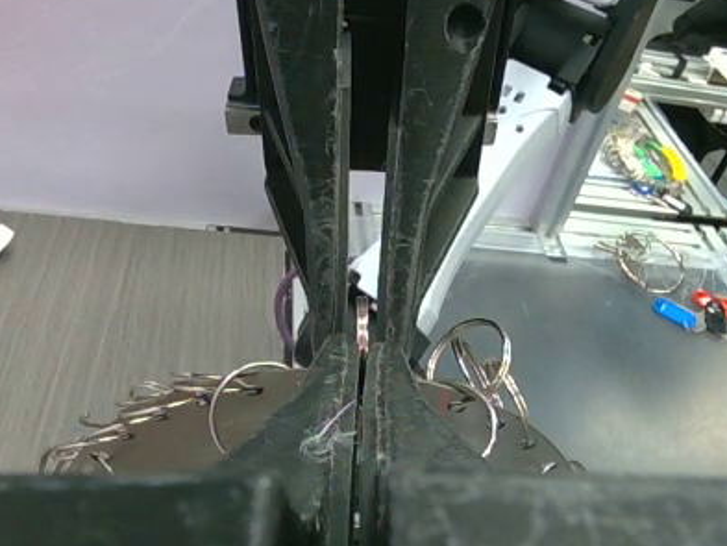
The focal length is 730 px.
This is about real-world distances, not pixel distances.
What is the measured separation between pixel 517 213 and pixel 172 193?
1.280 feet

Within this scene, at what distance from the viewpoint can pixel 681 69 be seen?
1.277 metres

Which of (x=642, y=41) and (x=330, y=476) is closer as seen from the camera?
(x=330, y=476)

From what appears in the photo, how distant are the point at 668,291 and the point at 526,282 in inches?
6.66

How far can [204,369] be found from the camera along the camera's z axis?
61.3cm

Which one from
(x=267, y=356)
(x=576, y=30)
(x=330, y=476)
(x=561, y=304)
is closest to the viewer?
(x=330, y=476)

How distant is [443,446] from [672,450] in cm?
61.7

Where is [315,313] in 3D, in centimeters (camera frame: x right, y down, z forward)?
(-1.0, 0.9, 15.4)

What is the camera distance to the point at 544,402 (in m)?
0.650

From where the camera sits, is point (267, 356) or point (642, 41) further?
point (267, 356)

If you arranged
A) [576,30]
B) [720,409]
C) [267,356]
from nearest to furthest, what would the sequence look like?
[576,30], [267,356], [720,409]

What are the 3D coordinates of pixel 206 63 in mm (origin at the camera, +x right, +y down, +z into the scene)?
(-151, -201, 696)

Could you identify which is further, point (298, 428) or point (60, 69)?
point (60, 69)

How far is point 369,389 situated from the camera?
0.113 m

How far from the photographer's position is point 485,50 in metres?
0.176

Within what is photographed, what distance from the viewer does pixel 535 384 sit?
66.5cm

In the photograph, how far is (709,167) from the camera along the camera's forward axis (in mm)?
1917

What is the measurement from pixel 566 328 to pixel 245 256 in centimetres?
33.3

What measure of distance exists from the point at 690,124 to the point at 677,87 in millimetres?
134

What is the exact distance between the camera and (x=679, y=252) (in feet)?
2.826

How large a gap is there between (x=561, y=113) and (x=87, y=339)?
421 millimetres

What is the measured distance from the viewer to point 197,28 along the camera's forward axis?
673 mm

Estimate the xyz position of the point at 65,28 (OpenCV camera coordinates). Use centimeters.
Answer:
(-27.3, -22.4, 66.0)
